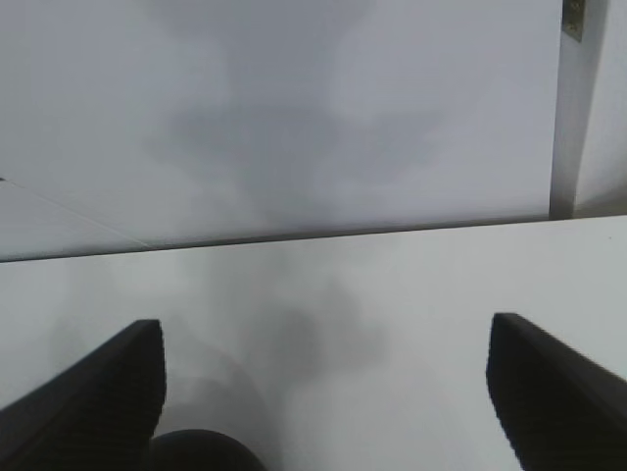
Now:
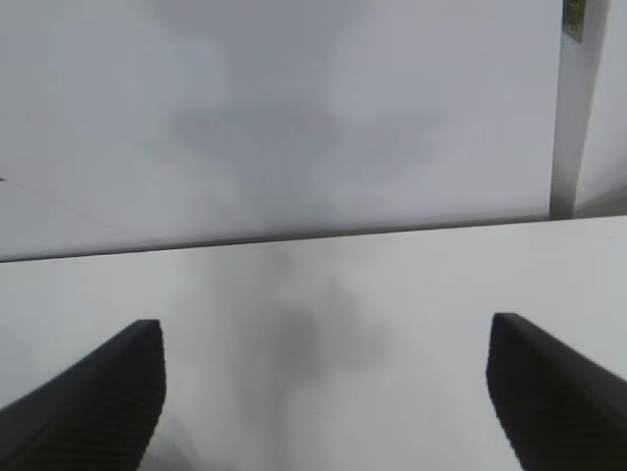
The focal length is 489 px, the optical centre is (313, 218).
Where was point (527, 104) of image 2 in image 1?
[527, 104]
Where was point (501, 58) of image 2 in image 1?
[500, 57]
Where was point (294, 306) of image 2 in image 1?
[293, 306]
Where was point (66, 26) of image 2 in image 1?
[64, 25]
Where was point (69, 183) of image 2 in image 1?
[68, 182]
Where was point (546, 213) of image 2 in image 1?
[546, 213]
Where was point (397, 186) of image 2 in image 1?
[396, 186]
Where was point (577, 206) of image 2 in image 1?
[577, 206]
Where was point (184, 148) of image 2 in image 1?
[183, 148]
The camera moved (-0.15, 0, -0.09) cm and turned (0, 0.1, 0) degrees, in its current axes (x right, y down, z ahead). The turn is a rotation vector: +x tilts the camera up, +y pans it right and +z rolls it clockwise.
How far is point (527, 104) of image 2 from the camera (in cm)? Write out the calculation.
Match in image 1: (527, 104)
Lens distortion: small
With the camera's turn undone = (527, 104) rotated by (0, -0.1, 0) degrees = (526, 104)
Shift in x = 526 - 527 = -1 px, too small to triangulate
Depth by eye ≈ 41.1 cm
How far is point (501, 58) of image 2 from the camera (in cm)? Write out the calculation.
Match in image 1: (500, 57)
Lens distortion: small
With the camera's turn undone = (500, 57) rotated by (0, -0.1, 0) degrees = (499, 57)
Shift in x = 499 - 501 = -2 px, too small to triangulate
Depth by eye ≈ 37.0 cm
